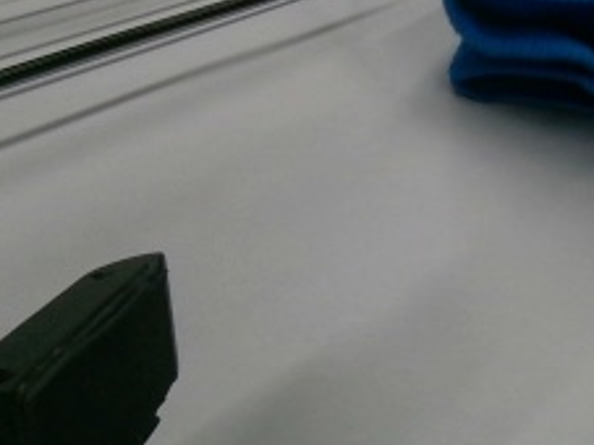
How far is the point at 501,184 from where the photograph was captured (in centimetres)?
18.2

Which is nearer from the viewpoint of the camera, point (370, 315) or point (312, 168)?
point (370, 315)

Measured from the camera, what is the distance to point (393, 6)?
0.782 feet

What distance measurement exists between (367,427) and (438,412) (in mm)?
18

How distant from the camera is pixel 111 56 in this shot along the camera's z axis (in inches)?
8.29

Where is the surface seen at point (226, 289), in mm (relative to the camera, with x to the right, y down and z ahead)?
(-18, 18, 156)

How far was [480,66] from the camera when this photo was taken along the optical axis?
0.195 m

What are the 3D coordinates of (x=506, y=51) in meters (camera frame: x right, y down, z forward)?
(0.070, -0.057, 0.183)

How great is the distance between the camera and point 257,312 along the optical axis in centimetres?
15.2

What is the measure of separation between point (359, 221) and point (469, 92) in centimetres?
7.5

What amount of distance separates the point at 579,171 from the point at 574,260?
3.9cm

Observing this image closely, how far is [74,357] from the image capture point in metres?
0.067

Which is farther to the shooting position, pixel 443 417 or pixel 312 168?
pixel 312 168

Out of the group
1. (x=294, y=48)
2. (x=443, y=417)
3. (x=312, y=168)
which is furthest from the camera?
(x=294, y=48)

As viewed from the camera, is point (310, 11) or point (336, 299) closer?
point (336, 299)

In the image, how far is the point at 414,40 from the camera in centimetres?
22.5

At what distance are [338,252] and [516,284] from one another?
0.173ft

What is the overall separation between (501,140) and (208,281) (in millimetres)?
112

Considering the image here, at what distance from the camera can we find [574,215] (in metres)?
0.175

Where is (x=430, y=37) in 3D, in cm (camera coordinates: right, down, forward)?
(5.4, -7.5, 22.7)

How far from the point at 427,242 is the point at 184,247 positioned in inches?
2.76

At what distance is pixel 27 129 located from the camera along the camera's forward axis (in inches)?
7.40

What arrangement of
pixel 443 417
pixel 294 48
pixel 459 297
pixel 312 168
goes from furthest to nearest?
pixel 294 48 → pixel 312 168 → pixel 459 297 → pixel 443 417
